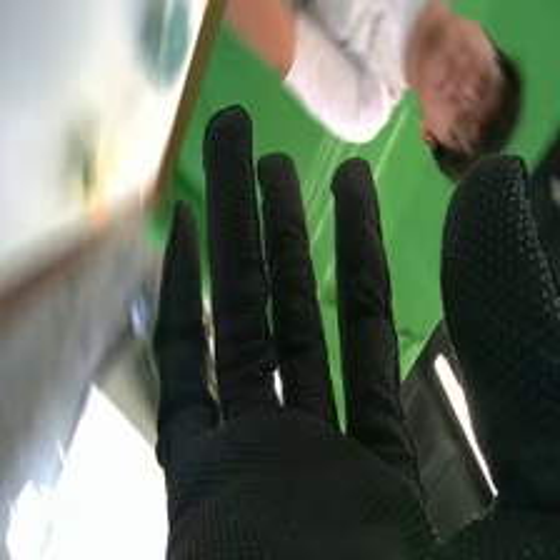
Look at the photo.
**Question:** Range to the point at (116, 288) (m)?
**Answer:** 2.28m

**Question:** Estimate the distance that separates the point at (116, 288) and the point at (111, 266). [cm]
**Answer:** 24cm

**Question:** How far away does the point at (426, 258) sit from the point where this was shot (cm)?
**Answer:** 132cm

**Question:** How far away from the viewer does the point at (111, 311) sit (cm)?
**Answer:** 234cm

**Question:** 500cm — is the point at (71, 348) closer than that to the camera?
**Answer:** yes

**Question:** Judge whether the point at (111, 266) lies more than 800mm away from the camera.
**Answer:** yes

